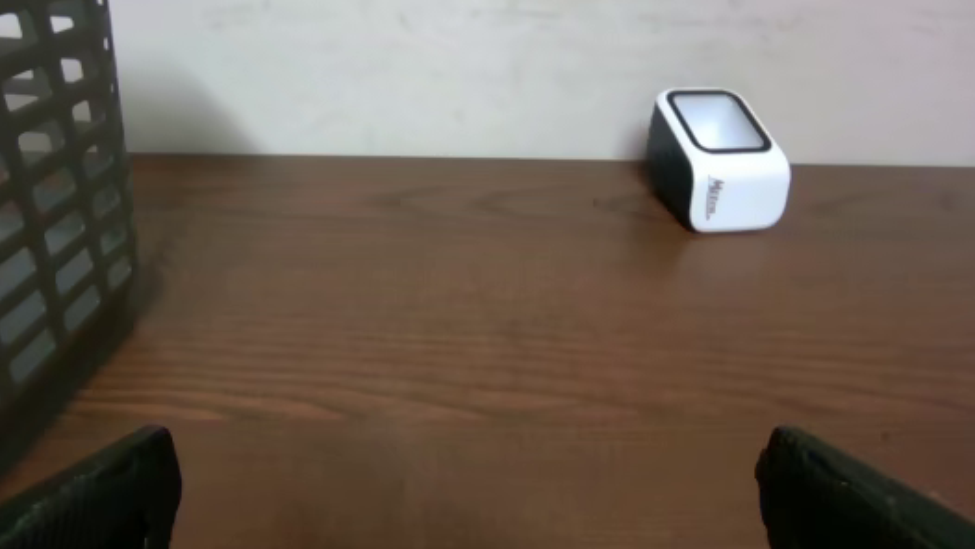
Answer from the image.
Distance from the claw tips to the basket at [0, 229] is estimated at 26.7 cm.
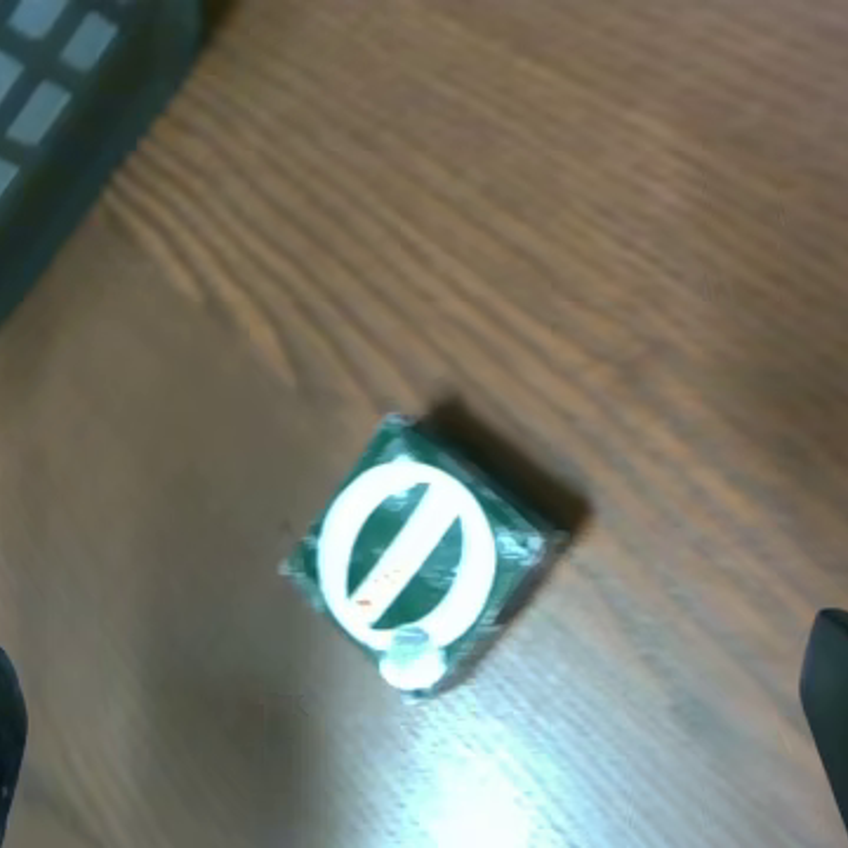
Distance from the claw tips to the green packet is estimated at 12.6 cm.
